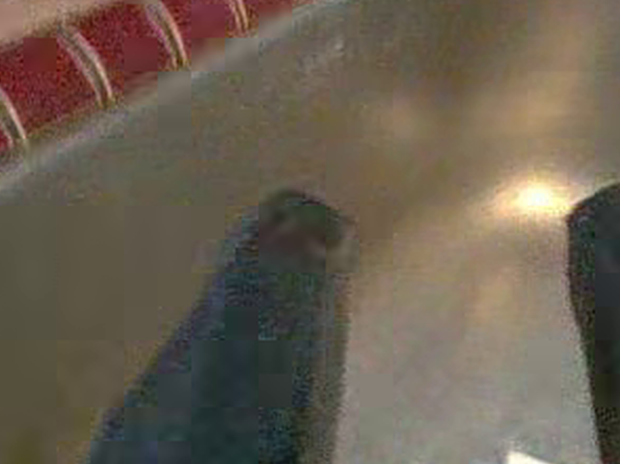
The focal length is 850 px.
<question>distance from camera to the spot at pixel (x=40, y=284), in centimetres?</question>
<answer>It's 17.0 centimetres away.</answer>
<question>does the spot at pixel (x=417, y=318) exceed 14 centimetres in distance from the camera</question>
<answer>Yes.</answer>
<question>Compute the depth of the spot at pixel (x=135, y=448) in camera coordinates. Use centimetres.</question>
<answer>Maybe 6.3 centimetres.</answer>
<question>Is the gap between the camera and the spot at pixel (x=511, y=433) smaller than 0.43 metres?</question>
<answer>Yes.</answer>
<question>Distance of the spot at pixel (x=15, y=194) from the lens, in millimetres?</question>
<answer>It's 158 millimetres away.</answer>
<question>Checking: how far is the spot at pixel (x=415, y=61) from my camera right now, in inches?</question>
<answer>Estimated at 10.1 inches.</answer>
